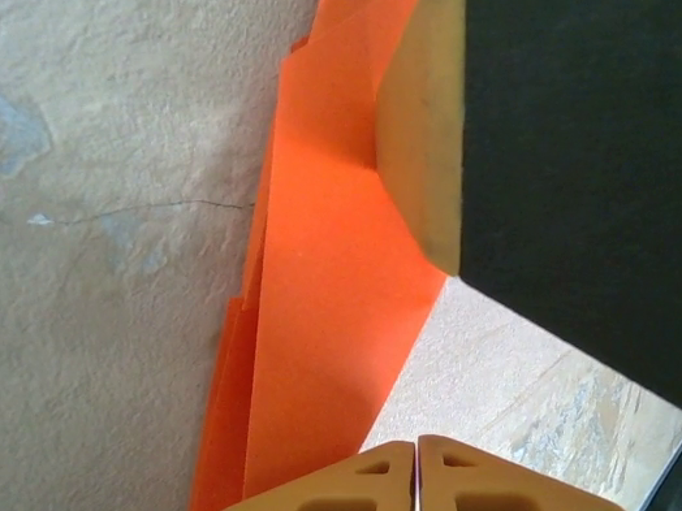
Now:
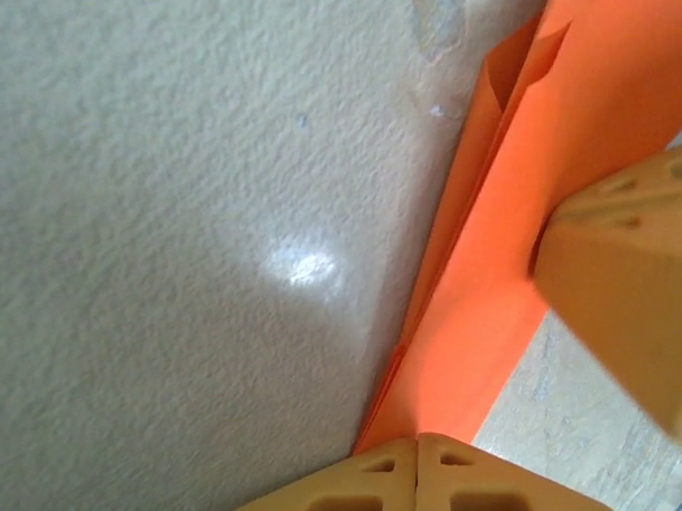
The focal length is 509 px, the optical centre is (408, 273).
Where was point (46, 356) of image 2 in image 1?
out of view
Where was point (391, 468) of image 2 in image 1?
on the gripper
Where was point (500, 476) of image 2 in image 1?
on the gripper
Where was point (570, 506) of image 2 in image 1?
on the gripper
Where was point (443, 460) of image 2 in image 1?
on the gripper
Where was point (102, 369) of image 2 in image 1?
out of view
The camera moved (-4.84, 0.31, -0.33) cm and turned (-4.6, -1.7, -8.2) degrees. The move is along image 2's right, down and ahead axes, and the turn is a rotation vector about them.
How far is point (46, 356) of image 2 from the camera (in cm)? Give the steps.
Same point in image 1: out of view, so can't triangulate
Depth ≈ 4.9 cm
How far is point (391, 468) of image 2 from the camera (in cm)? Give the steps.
Same point in image 1: it moves with the camera, so can't triangulate
Depth ≈ 8.1 cm
